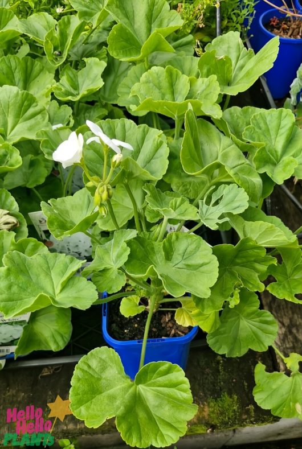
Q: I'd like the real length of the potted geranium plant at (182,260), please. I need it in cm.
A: Approx. 33.9 centimetres.
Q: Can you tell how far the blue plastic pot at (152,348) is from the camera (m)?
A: Approx. 0.599 metres.
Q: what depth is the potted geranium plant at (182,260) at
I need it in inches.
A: Approx. 21.2 inches.
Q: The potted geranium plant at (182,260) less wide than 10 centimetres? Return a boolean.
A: False
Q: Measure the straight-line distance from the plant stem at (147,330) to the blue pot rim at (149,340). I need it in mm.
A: Approx. 22 millimetres.
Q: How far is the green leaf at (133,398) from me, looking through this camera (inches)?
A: Approx. 20.7 inches.
